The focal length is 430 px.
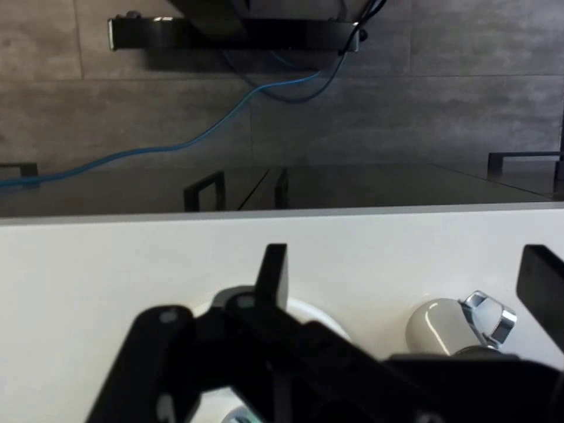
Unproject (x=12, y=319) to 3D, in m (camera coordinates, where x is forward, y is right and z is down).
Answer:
(0.454, -0.265, 0.107)

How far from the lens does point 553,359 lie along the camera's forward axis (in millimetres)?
443

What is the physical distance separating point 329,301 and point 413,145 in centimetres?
95.8

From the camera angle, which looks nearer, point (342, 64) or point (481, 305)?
point (481, 305)

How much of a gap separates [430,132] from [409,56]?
0.23 m

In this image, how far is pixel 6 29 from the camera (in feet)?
4.23

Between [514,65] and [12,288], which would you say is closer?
[12,288]

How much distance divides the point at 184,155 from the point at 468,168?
0.82 m

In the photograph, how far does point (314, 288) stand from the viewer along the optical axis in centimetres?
44.1

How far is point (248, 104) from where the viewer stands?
1.29m

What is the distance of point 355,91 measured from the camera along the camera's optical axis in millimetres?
1266

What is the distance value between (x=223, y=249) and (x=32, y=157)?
1156 millimetres

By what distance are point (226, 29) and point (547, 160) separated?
0.87 metres

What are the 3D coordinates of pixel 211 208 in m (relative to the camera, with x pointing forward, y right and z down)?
(0.567, -0.089, -0.004)

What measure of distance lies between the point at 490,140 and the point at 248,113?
0.74 meters

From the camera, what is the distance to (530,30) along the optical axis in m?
1.21

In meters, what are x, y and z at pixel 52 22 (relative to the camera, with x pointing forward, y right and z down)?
(1.282, -0.640, -0.531)

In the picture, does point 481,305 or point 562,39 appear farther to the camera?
point 562,39

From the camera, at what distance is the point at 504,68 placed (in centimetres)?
123.1

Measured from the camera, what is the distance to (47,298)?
450 mm

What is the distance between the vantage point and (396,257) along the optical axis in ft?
1.42
